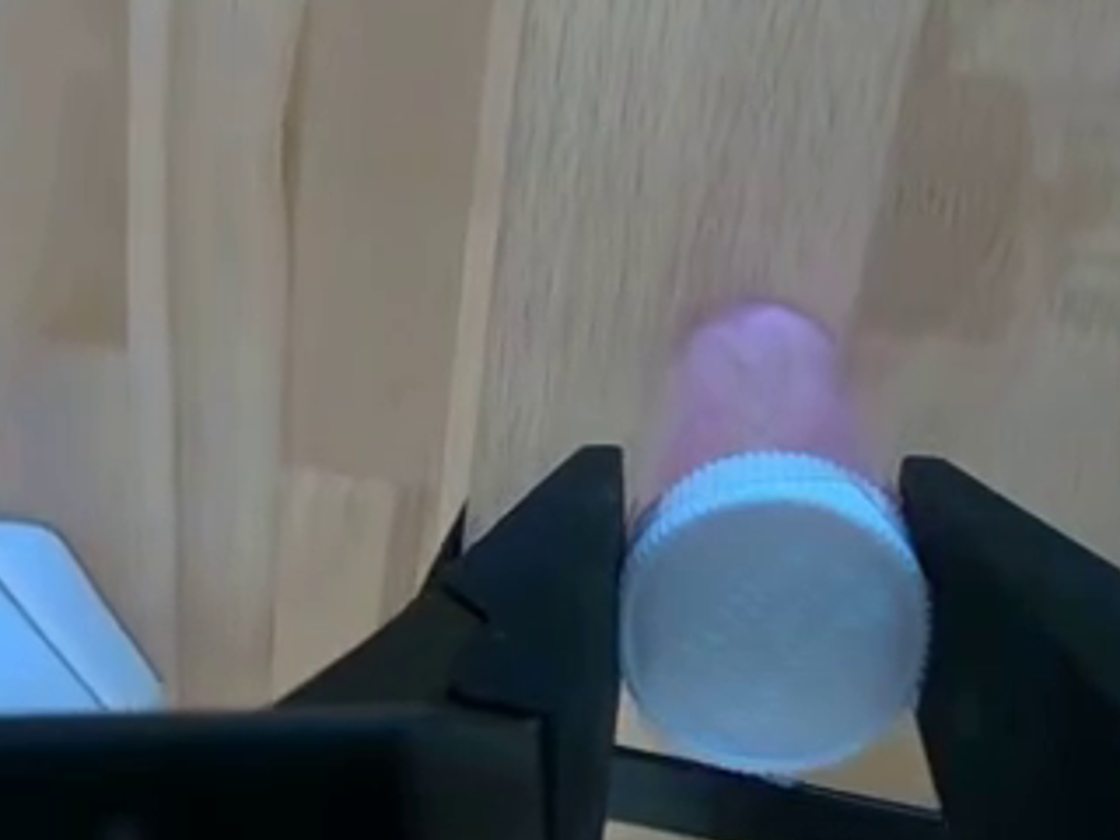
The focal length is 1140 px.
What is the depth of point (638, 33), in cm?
13.9
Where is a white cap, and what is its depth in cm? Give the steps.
Pixel: (778, 589)
Edges: (773, 453), (773, 771)
Size in pixels = 771 − 453 = 318 px
True size ≈ 2.7 cm
Distance from the camera = focal length × true size / size in pixels = 1140 × 2.7 / 318 = 9.7 cm
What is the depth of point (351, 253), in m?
0.306
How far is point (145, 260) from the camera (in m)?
0.311
